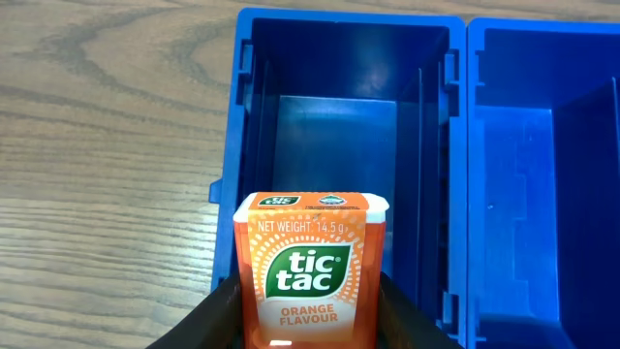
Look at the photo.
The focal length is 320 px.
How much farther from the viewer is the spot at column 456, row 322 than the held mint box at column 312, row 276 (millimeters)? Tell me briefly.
Roughly 38 mm.

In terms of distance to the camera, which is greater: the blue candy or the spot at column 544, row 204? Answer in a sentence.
I can't tell, because I don't see any blue candy.

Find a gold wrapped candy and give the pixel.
No gold wrapped candy in view, so I can't say.

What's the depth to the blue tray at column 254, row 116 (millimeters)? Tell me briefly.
145 mm.

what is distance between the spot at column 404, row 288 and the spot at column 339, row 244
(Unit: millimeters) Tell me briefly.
Somewhere around 116 mm.

